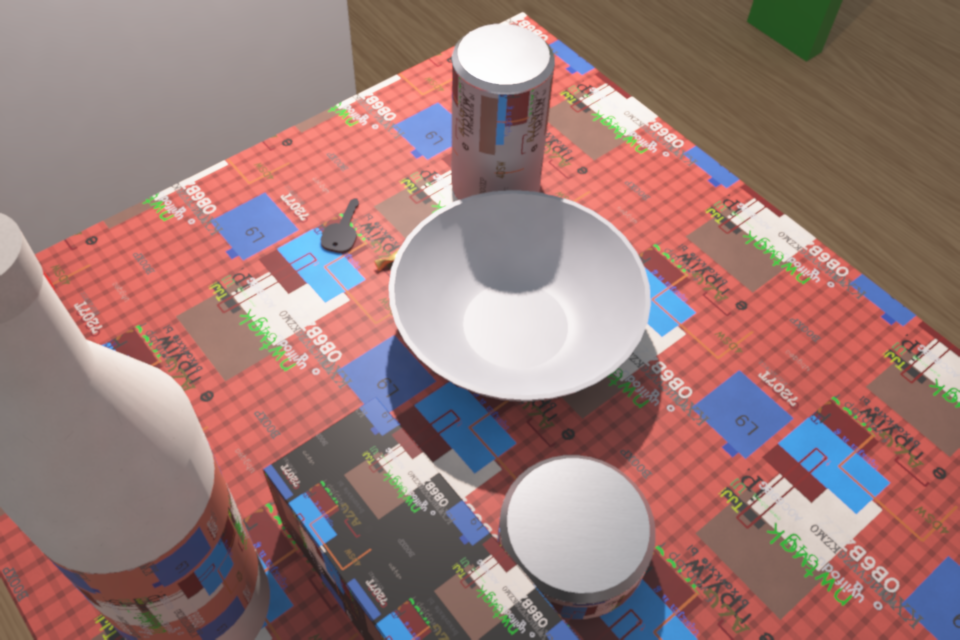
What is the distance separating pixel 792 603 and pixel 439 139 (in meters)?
0.413

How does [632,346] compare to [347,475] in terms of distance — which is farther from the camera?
[632,346]

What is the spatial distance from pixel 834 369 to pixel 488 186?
0.260m

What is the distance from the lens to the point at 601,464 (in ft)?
1.712

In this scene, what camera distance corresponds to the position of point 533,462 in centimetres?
56.0

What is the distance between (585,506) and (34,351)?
0.311 meters

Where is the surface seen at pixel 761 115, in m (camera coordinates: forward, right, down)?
(1.940, 0.589, -0.428)

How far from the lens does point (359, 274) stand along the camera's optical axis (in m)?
0.639

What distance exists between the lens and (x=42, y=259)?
638 millimetres

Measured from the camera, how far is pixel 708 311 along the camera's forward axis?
24.77 inches

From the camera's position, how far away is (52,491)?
32.0cm

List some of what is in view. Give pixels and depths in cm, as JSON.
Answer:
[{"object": "can", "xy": [499, 110], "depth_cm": 58.6}]

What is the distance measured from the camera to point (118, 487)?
0.327 meters

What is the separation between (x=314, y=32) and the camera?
3.589 ft

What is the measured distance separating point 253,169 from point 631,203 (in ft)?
0.925

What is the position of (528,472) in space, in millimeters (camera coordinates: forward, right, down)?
(519, 27, 85)

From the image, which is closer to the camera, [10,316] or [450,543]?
[10,316]

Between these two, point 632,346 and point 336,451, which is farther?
point 632,346
